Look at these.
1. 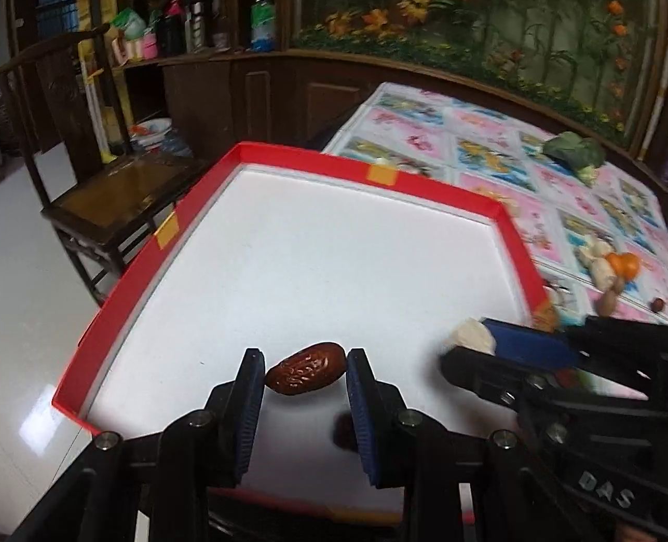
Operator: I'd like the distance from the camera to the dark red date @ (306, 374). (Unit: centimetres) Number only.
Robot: 11.7
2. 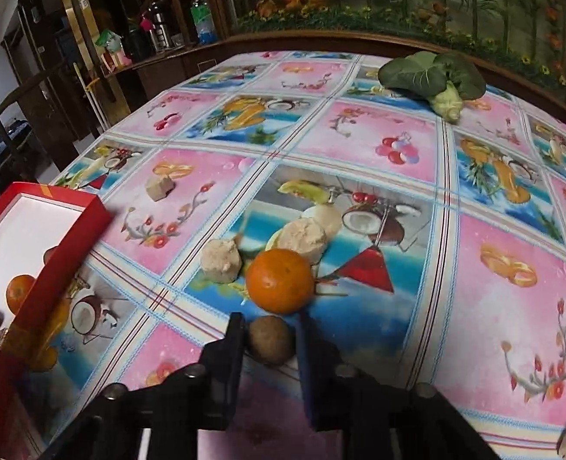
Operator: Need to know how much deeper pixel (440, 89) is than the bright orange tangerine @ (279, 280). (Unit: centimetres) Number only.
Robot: 12.4
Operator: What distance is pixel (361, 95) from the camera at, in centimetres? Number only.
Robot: 30.4
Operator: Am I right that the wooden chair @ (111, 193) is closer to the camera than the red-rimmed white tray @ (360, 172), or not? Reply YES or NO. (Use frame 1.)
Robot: NO
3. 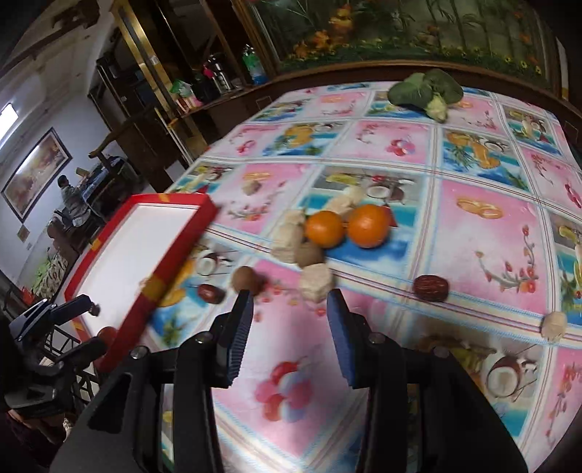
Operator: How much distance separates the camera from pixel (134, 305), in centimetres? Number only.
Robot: 18.4
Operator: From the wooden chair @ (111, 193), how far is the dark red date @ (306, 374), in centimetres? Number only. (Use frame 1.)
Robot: 89.7
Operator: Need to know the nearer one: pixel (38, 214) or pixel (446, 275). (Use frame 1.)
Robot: pixel (446, 275)
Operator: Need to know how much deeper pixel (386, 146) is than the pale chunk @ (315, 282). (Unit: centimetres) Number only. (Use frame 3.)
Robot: 10.5
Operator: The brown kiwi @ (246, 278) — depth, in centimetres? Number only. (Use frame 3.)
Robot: 17.1
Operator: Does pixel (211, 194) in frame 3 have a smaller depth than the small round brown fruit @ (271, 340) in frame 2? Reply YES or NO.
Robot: NO
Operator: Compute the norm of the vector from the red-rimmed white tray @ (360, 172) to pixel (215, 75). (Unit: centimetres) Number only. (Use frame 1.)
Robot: 129.8
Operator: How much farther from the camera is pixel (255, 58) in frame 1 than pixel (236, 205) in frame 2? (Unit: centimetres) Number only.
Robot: 96.6
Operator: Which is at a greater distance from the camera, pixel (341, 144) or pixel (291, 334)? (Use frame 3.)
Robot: pixel (341, 144)
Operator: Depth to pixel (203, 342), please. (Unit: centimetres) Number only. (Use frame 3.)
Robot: 7.2
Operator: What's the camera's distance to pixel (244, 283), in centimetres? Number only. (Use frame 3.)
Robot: 17.1
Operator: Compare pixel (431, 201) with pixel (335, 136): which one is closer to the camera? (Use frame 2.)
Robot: pixel (431, 201)
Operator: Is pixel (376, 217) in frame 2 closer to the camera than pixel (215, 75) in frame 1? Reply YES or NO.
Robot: YES
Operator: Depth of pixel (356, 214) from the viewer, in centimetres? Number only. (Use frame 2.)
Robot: 16.6
